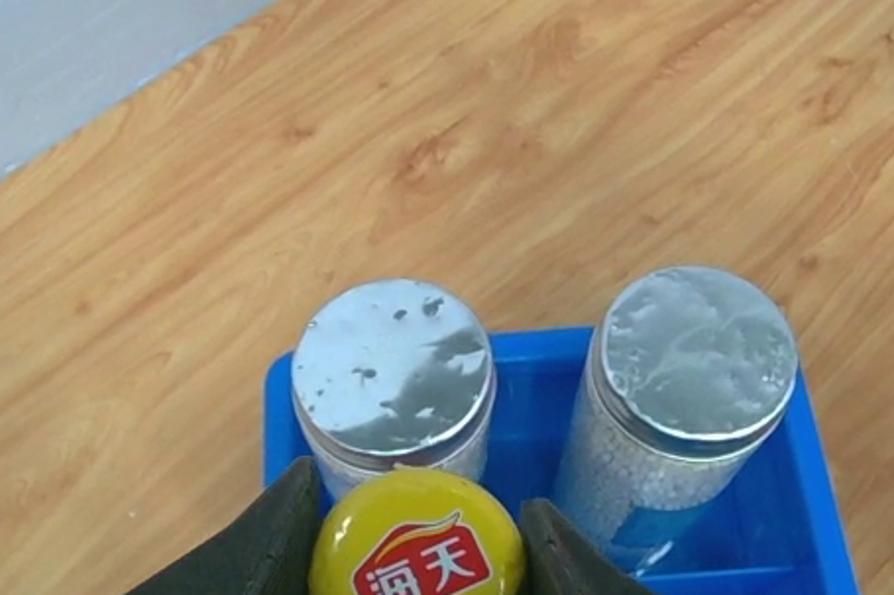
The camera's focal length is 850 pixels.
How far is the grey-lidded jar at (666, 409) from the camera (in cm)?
24.2
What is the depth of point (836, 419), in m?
0.398
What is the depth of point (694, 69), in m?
0.484
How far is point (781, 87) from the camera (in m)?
0.479
